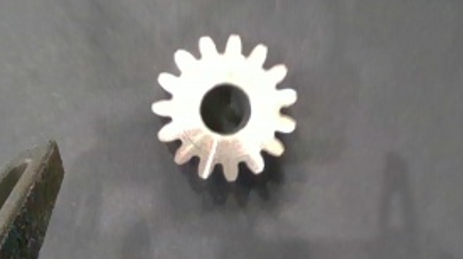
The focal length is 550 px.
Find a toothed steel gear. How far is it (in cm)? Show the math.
Position in the image: (224, 105)
Edges: (152, 108), (283, 108)
Apparent size = 283 - 152 = 131 px
Physical size ≈ 3.9 cm
Depth = focal length × physical size / apparent size = 550 × 3.9 / 131 = 16.4 cm
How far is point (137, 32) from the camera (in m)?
0.179
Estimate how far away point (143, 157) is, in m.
0.185
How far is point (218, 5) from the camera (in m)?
0.180
